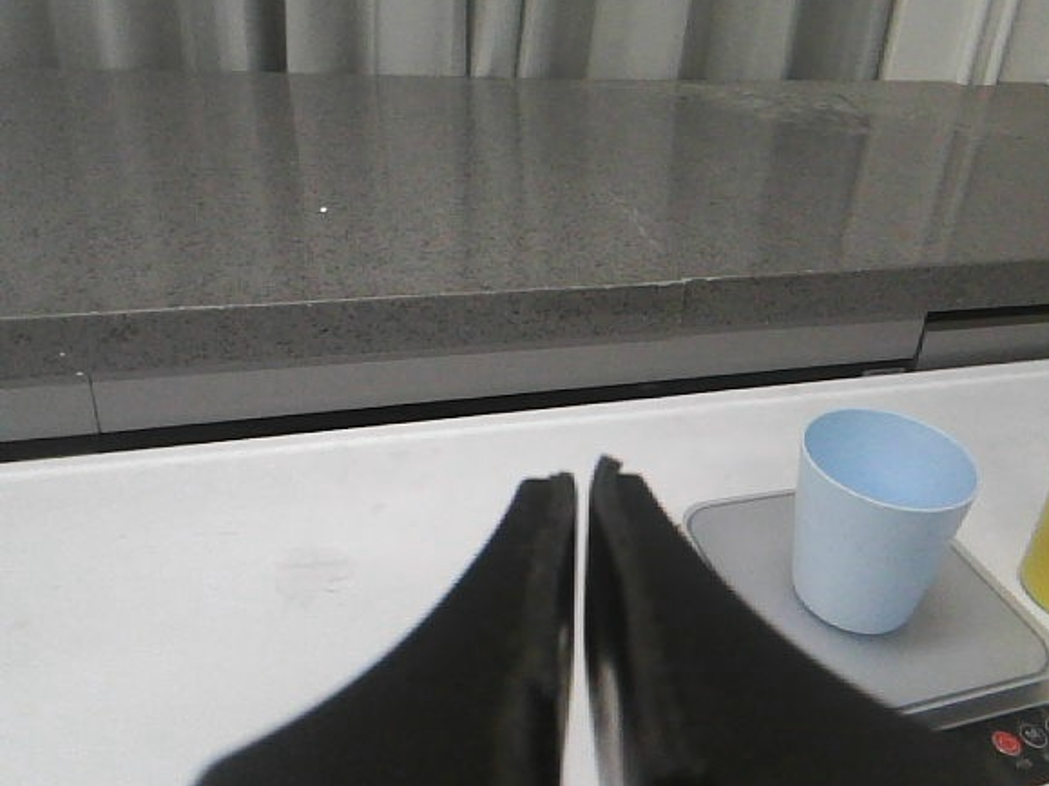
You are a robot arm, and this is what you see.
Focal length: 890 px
What's the overall length of the cup near [888, 486]? Reply in plain English. Answer: Based on the photo, the length of the cup near [888, 486] is estimated at 9.9 centimetres.
